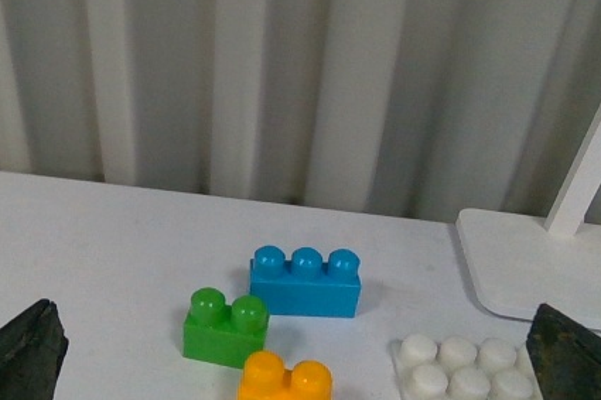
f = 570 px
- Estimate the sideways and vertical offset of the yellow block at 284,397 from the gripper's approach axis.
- 2.4cm right, 23.5cm down
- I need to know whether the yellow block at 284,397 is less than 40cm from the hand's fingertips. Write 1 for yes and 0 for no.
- 1
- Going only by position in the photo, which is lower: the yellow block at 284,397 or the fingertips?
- the yellow block at 284,397
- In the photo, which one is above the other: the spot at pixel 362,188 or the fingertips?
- the spot at pixel 362,188
